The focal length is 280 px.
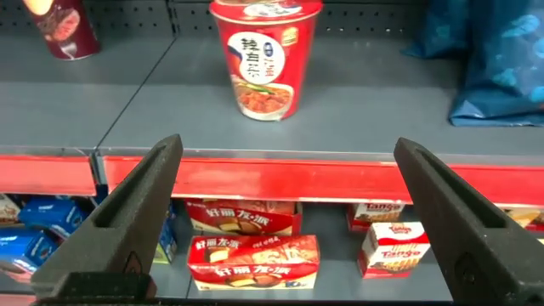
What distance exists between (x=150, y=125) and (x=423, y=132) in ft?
0.957

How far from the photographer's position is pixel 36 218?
563 millimetres

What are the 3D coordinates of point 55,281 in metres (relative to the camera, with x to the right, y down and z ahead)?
(-0.047, 0.028, 0.061)

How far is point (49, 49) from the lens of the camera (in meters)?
0.434

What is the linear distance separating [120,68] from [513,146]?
47.7 centimetres

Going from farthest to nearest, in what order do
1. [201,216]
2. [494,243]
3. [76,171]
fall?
[201,216], [76,171], [494,243]

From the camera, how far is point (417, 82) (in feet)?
1.195

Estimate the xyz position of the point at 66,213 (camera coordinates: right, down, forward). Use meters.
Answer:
(-0.431, 0.128, 0.580)

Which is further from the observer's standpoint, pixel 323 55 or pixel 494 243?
pixel 323 55

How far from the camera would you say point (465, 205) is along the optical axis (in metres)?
0.084

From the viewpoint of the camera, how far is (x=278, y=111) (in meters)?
0.295

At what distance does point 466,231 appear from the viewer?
0.078m

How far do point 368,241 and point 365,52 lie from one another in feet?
1.240

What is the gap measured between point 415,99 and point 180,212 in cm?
59.8

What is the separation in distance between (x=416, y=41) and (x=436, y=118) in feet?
0.604

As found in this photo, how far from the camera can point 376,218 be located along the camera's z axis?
2.157ft

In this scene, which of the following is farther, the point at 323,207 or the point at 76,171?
the point at 323,207

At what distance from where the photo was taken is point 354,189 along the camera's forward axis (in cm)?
27.9

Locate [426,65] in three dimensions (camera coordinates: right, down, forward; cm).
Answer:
(22.4, -12.6, 39.9)

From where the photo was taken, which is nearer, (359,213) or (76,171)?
(76,171)

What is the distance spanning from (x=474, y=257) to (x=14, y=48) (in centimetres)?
61.5

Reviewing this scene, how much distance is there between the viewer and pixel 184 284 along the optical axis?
615 millimetres

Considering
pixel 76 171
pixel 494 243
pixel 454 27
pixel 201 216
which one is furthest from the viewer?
pixel 201 216
